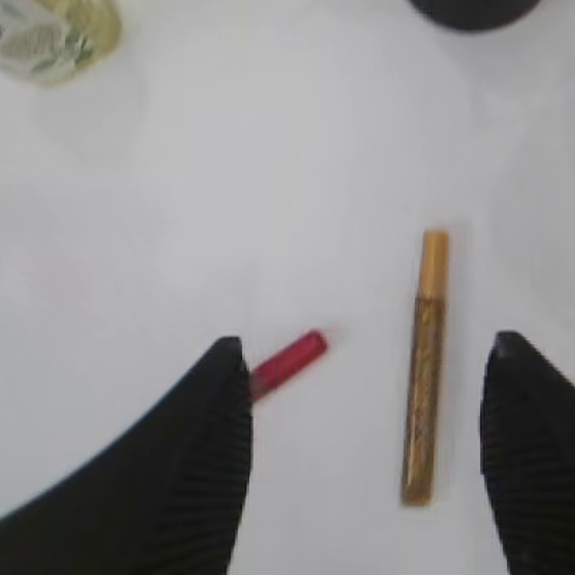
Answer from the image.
what in-plane offset gets the end effector aligned with the red glue pen at 288,364 in the wrist cam view
A rough figure will do. left by 3 centimeters / down by 13 centimeters
what in-plane offset gets the end effector aligned with the gold glue pen at 422,367 in the wrist cam view
A rough figure will do. right by 3 centimeters / down by 12 centimeters
How far forward, along the gripper's axis, is the gold glue pen at 422,367 from the tips of the jaws? A rough figure will do. 16 centimeters
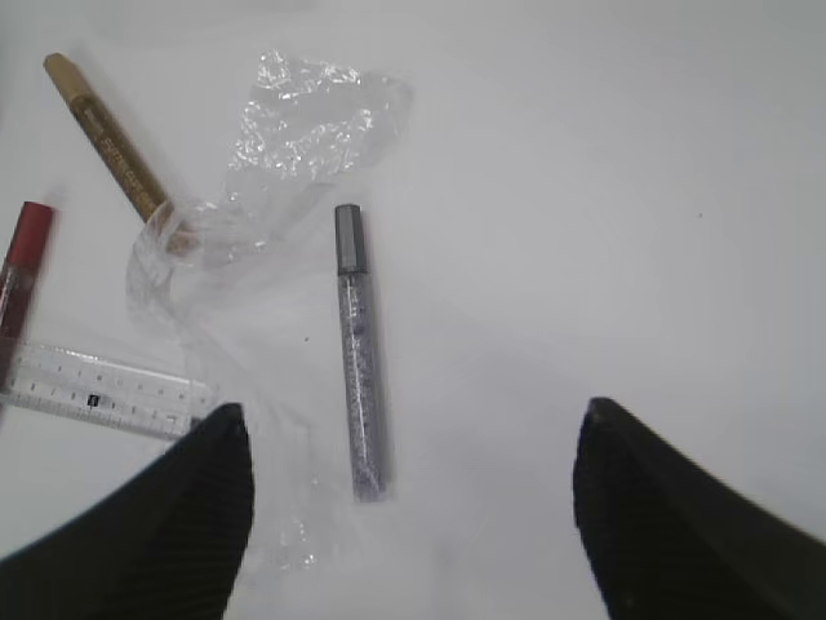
what in-plane offset gets the end effector aligned with the gold glue pen at 110,136 in the wrist cam view
A rough figure will do. left by 14 centimeters / up by 1 centimeter
what in-plane offset gets the end effector aligned with the crumpled plastic sheet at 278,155 in the wrist cam view
A rough figure will do. left by 6 centimeters / up by 0 centimeters
How far forward, along the gripper's axis, is the crumpled plastic sheet from the tips of the jaws? A rough figure will do. 21 centimeters
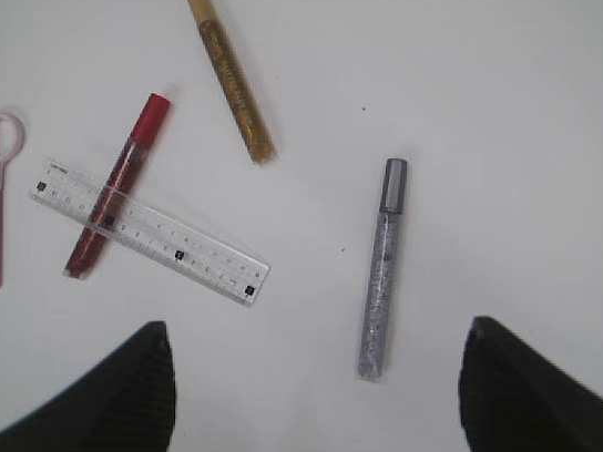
How far forward, along the gripper's axis, is the ruler at 145,230 from the tips of the jaws? A rough figure will do. 21 centimeters
